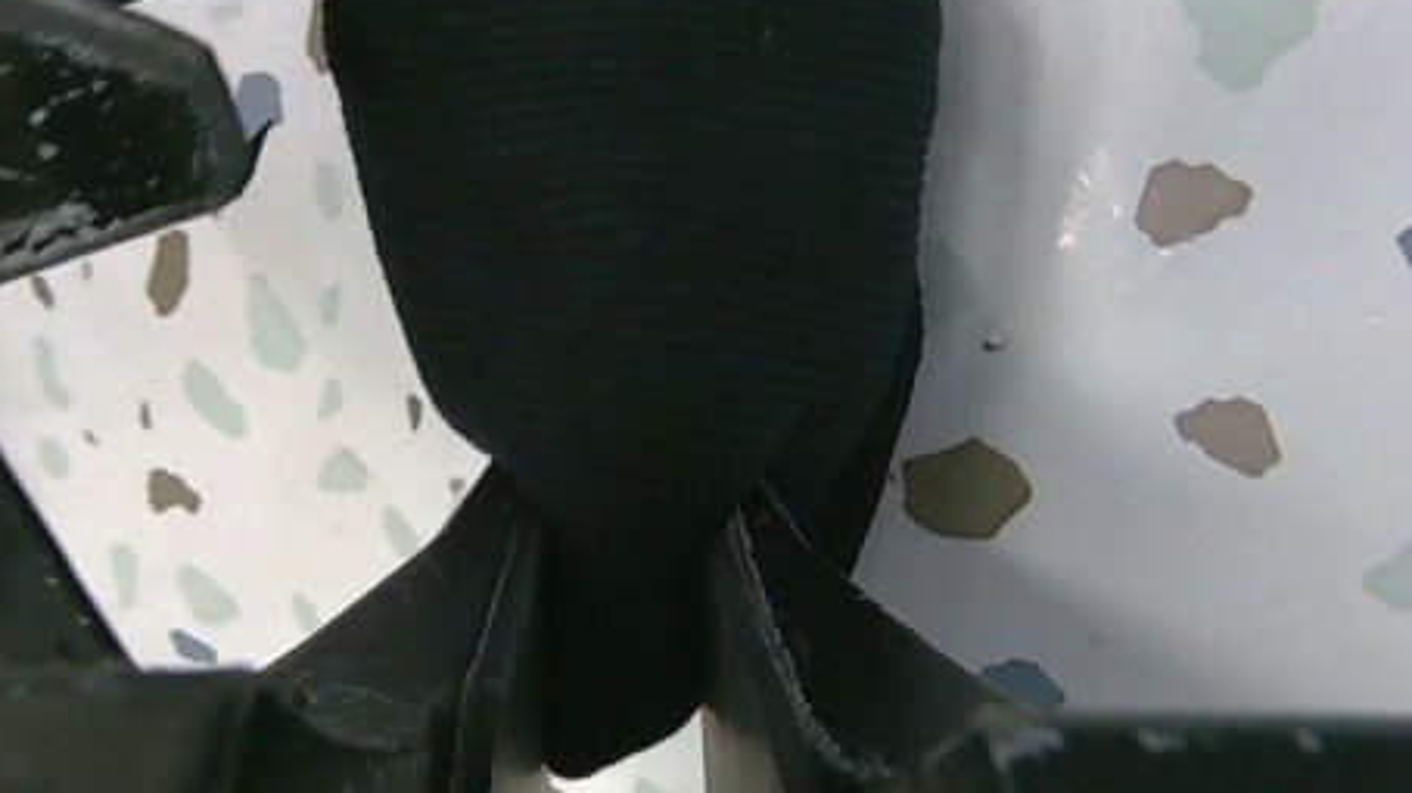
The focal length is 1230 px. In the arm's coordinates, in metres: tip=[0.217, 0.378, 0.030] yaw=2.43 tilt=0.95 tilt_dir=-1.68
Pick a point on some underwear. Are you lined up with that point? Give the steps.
Underwear: pixel (617, 150)
Where the gripper would land if lowered vertically: (726, 439)
Error right in the image ≈ 0.022 m, ignoring height (the point only appears left of the landing spot because of the viewpoint)
Error up in the image ≈ 0.039 m
Image right, in the arm's axes = (cos(yaw), sin(yaw)) = (cos(2.43), sin(2.43)) = (-0.757, 0.653)
Image up, in the arm's axes = (-sin(yaw), cos(yaw)) = (-0.653, -0.757)
Move = error right × image right + error up × image up = 0.022 × (-0.757, 0.653) + 0.039 × (-0.653, -0.757) = (-0.042, -0.015) m
Goal = tip + move = (0.217, 0.378) + (-0.042, -0.015) = (0.175, 0.363) m
Distance to move = √((-0.042)² + (-0.015)²) = 0.045 m
Lined up (within 0.02 m)? 0.045 ≥ 0.02, so no
